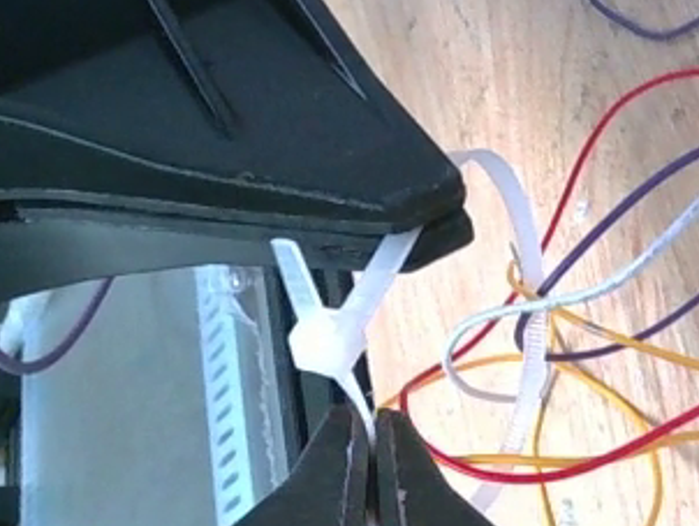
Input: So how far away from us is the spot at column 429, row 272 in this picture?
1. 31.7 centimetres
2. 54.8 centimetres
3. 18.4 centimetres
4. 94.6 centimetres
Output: 1
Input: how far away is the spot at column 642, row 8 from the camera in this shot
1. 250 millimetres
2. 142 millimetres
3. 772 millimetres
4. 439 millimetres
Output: 1
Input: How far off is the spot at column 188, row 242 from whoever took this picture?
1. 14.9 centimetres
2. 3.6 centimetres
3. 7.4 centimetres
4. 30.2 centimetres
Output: 1
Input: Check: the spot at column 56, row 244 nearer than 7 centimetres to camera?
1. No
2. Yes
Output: 1
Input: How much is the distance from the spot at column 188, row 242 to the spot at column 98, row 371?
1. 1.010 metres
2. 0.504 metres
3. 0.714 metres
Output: 2
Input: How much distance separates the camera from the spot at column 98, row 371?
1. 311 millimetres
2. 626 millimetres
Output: 2
